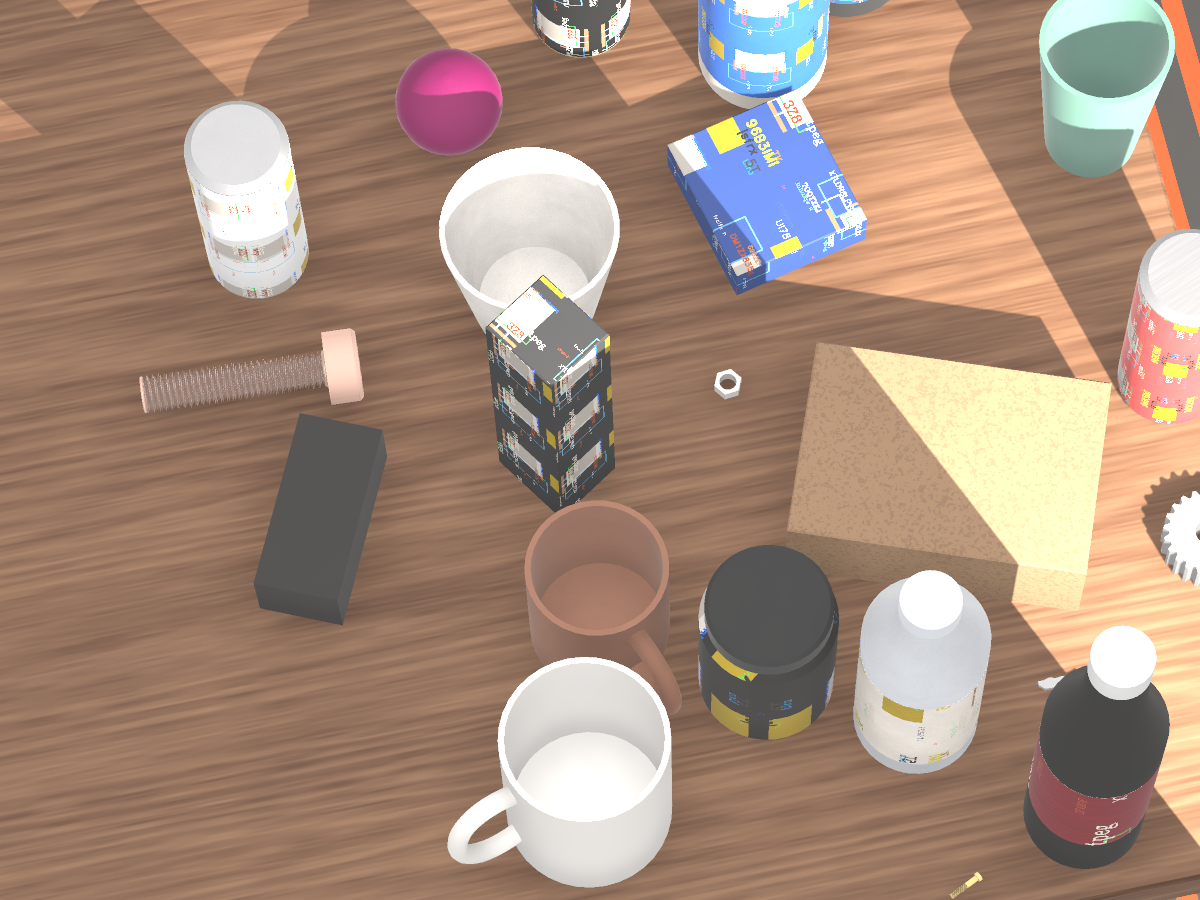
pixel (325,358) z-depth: 2.3m
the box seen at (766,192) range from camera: 2.4m
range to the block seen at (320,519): 2.3m
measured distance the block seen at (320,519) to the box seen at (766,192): 0.3m
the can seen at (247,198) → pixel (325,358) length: 0.1m
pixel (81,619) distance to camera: 2.3m
